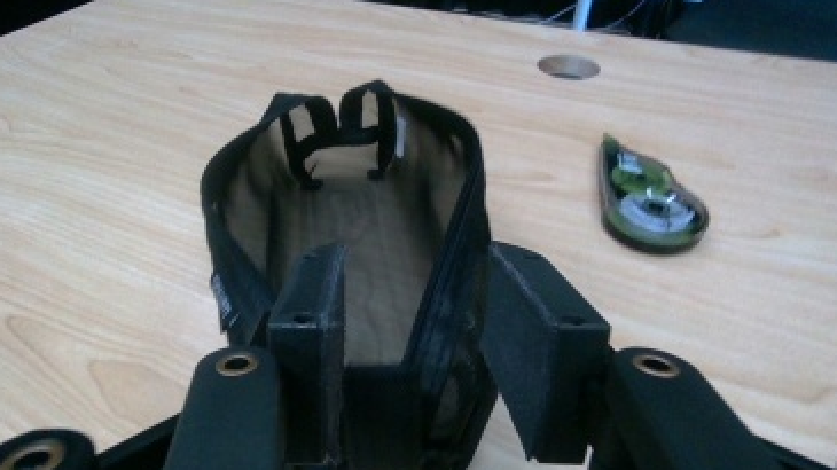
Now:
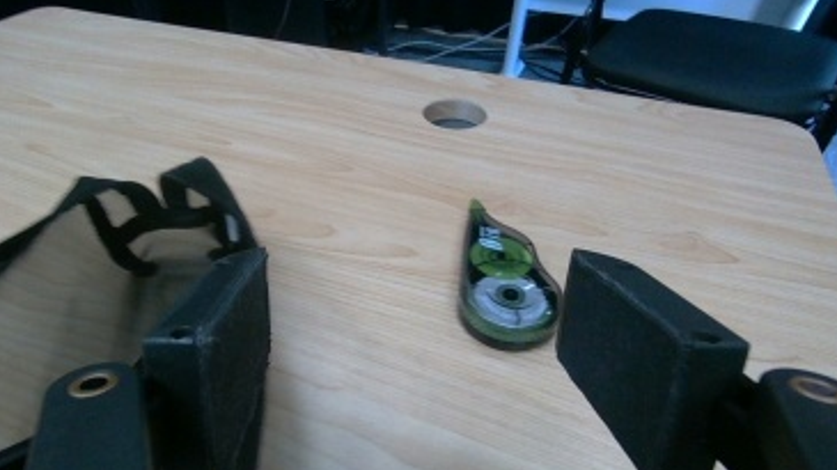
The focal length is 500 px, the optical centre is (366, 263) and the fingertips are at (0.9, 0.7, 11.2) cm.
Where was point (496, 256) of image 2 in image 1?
[636, 178]
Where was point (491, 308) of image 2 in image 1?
[642, 215]
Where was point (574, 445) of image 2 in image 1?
[728, 328]
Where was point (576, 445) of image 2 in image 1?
[730, 328]
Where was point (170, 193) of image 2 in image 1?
[345, 112]
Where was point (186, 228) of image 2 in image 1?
[355, 146]
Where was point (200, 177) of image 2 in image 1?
[377, 96]
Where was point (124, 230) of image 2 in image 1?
[303, 146]
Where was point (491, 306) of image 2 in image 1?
[642, 214]
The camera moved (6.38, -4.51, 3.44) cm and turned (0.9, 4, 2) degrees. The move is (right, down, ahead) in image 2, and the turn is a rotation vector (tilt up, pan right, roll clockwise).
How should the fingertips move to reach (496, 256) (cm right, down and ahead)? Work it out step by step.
Match in image 1: (636, 178)
Lens distortion: small
With the camera's turn undone = (636, 178) rotated by (-0.9, -4, -2) degrees = (589, 180)
Disparity in x = 589 − 496 = 93 px
Pixels from centre = 589 − 366 = 223 px
Depth = (focal length × move right − pixels from centre × move ahead) / disparity = (500 × 6.38 − 223 × 3.44) / 93 = (3190 − 767.12) / 93 = 2422.88 / 93 = 26.1 cm
Right of the camera = (x − centre x) × depth / focal length = (496 − 366) × 26.1 / 500 = 6.8 cm
Down from the camera = (y − centre y) × depth / focal length = (256 − 263) × 26.1 / 500 = -0.4 cm
From the fingertips = (right, down, depth) − fingertips = (6.8, -0.4, 26.1) − (0.9, 0.7, 11.2) = (5.9, -1.1, 14.9) cm
Between the fingers? no
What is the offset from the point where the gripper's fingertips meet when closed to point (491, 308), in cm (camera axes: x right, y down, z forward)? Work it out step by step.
Match in image 1: (642, 215)
Lens distortion: small
With the camera's turn undone = (642, 215) rotated by (-0.9, -4, -2) degrees = (596, 216)
Disparity in x = 596 − 491 = 105 px
Pixels from centre = 596 − 366 = 230 px
Depth = (focal length × move right − pixels from centre × move ahead) / disparity = (500 × 6.38 − 230 × 3.44) / 105 = (3190 − 791.2) / 105 = 2398.8 / 105 = 22.8 cm
Right of the camera = (x − centre x) × depth / focal length = (491 − 366) × 22.8 / 500 = 5.7 cm
Down from the camera = (y − centre y) × depth / focal length = (308 − 263) × 22.8 / 500 = 2.1 cm
From the fingertips = (right, down, depth) − fingertips = (5.7, 2.1, 22.8) − (0.9, 0.7, 11.2) = (4.8, 1.4, 11.6) cm
Between the fingers? no
